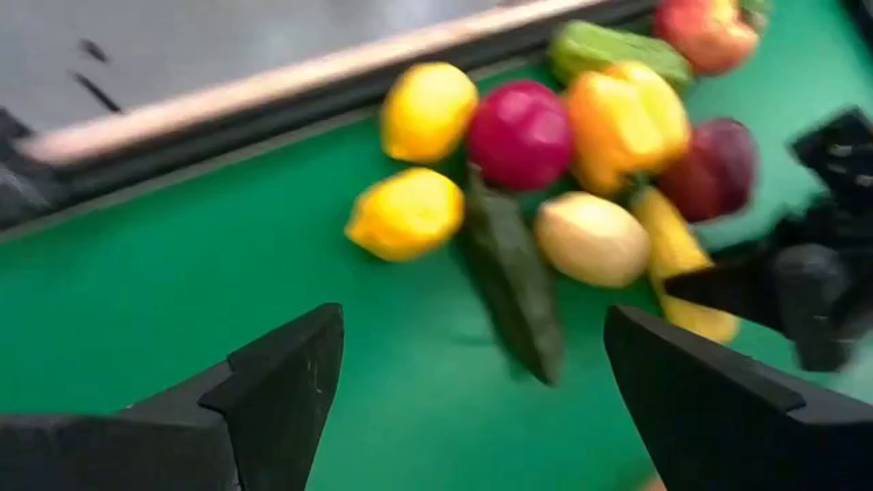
If the robot turned its wrist camera as little as possible so that the red apple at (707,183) just slipped out of view, would it turn left or right?
=> left
Turn the picture a quarter turn clockwise: would the yellow pepper at (629,117) be above or below the yellow lemon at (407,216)?
=> below
After mirroring the image left-to-right, is the red apple on the left or right side?
=> left
Would shifting the yellow pepper at (629,117) a little to the left in the picture bring it closer to the yellow lemon there?
=> yes
